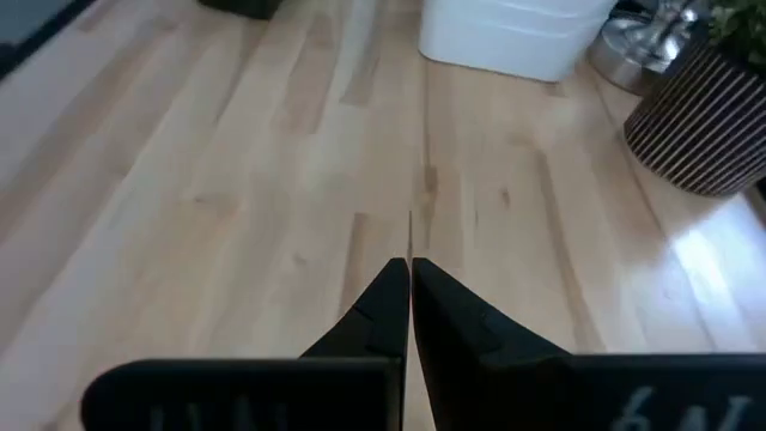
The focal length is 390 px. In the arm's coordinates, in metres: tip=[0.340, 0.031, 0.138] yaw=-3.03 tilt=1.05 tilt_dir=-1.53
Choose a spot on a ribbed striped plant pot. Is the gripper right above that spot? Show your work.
Ribbed striped plant pot: at (706, 114)
Where the gripper would land: (364, 410)
Gap right in the image ≈ 0.278 m
Gap up in the image ≈ 0.223 m
Image right, in the arm's axes = (cos(yaw), sin(yaw)) = (cos(-3.03), sin(-3.03)) = (-0.994, -0.111)
Image up, in the arm's axes = (-sin(yaw), cos(yaw)) = (0.111, -0.994)
Move = gap right × image right + gap up × image up = 0.278 × (-0.994, -0.111) + 0.223 × (0.111, -0.994) = (-0.252, -0.253) m
Goal = tip + move = (0.340, 0.031) + (-0.252, -0.253) = (0.088, -0.222) m
Distance to move = √((-0.252)² + (-0.253)²) = 0.357 m
Lined up (within 0.02 m)? 0.357 ≥ 0.02, so no
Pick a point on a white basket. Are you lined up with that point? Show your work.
White basket: at (509, 34)
Where the gripper would land: (364, 410)
Gap right in the image ≈ 0.134 m
Gap up in the image ≈ 0.353 m
Image right, in the arm's axes = (cos(yaw), sin(yaw)) = (cos(-3.03), sin(-3.03)) = (-0.994, -0.111)
Image up, in the arm's axes = (-sin(yaw), cos(yaw)) = (0.111, -0.994)
Move = gap right × image right + gap up × image up = 0.134 × (-0.994, -0.111) + 0.353 × (0.111, -0.994) = (-0.094, -0.366) m
Goal = tip + move = (0.340, 0.031) + (-0.094, -0.366) = (0.246, -0.335) m
Distance to move = √((-0.094)² + (-0.366)²) = 0.378 m
Lined up (within 0.02 m)? 0.378 ≥ 0.02, so no
